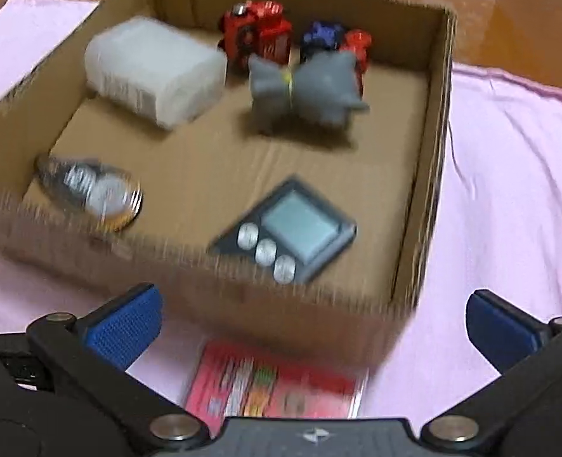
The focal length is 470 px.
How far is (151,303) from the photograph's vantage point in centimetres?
12.7

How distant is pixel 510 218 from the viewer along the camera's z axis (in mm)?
282

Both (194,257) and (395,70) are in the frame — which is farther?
(395,70)

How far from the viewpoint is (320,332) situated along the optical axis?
7.84 inches

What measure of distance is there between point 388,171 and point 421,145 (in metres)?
0.03

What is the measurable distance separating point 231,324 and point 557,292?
0.19 metres

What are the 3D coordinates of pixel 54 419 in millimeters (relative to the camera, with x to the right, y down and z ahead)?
(-32, 28, 58)

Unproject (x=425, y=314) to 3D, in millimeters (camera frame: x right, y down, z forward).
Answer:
(79, 49, 250)

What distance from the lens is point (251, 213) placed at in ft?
0.85

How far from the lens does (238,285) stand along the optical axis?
18.3 centimetres

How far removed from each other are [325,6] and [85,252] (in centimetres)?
24.8

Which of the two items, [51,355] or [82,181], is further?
[82,181]

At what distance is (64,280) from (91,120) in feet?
0.38

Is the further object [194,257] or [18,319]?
[18,319]

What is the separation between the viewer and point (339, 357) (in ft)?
0.72

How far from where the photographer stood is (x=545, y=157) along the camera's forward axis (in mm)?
306

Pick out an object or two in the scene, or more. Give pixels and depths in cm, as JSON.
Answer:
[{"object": "white plastic container", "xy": [155, 79], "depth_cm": 27.6}, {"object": "pink packet", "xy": [278, 387], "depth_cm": 22.2}, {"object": "open cardboard box", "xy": [320, 310], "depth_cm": 18.2}, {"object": "small digital timer", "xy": [290, 227], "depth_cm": 25.3}, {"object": "grey toy elephant", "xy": [306, 88], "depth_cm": 27.9}, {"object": "round silver tin", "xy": [94, 183], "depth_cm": 26.2}]

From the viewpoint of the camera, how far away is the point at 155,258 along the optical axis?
0.622 feet
